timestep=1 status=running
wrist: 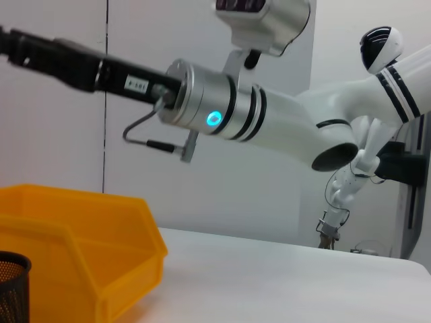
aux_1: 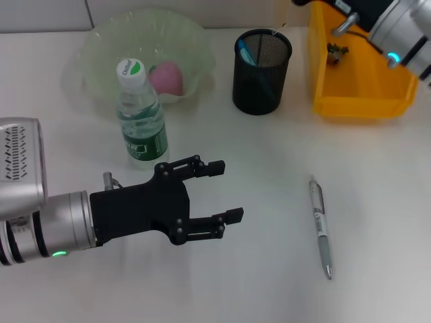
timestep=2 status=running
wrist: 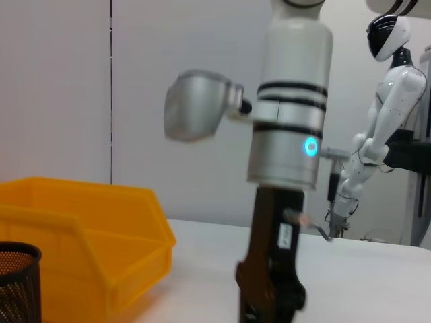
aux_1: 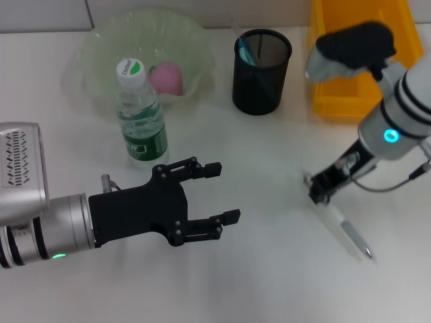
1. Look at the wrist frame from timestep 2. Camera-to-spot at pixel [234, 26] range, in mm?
765
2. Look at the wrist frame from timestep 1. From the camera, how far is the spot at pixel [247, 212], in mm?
790
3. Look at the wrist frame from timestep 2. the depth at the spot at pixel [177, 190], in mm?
820
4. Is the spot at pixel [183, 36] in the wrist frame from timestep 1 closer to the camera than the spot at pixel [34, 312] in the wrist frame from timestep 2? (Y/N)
N
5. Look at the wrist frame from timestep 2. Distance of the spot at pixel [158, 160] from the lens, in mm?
821
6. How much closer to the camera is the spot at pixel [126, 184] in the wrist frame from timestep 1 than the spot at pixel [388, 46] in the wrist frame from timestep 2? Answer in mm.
1035
